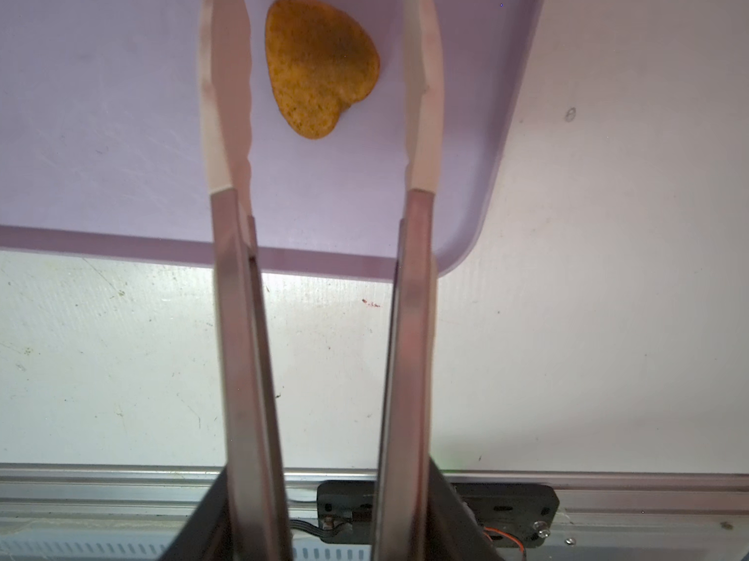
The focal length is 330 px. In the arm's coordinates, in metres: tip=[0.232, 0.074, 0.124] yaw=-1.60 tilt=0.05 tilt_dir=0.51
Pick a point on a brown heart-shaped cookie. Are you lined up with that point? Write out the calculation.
Brown heart-shaped cookie: at (323, 60)
Where the gripper would land: (341, 278)
Error right in the image: about -0.009 m
Error up in the image: about 0.103 m
Image right, in the arm's axes = (cos(yaw), sin(yaw)) = (cos(-1.60), sin(-1.60)) = (-0.029, -1.000)
Image up, in the arm's axes = (-sin(yaw), cos(yaw)) = (1.000, -0.029)
Move = error right * image right + error up * image up = -0.009 * (-0.029, -1.000) + 0.103 * (1.000, -0.029) = (0.103, 0.006) m
New position = tip + move = (0.232, 0.074) + (0.103, 0.006) = (0.335, 0.080) m
Length of the move = sqrt(0.103^2 + 0.006^2) = 0.103 m
Lined up (within 0.02 m)? 0.103 >= 0.02, so no
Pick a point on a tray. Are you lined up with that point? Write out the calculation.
Tray: at (38, 132)
Where the gripper would land: (341, 278)
Error right in the image: about -0.162 m
Error up in the image: about 0.073 m
Image right, in the arm's axes = (cos(yaw), sin(yaw)) = (cos(-1.60), sin(-1.60)) = (-0.029, -1.000)
Image up, in the arm's axes = (-sin(yaw), cos(yaw)) = (1.000, -0.029)
Move = error right * image right + error up * image up = -0.162 * (-0.029, -1.000) + 0.073 * (1.000, -0.029) = (0.078, 0.160) m
New position = tip + move = (0.232, 0.074) + (0.078, 0.160) = (0.310, 0.234) m
Length of the move = sqrt(0.078^2 + 0.160^2) = 0.178 m
Lined up (within 0.02 m)? 0.178 >= 0.02, so no
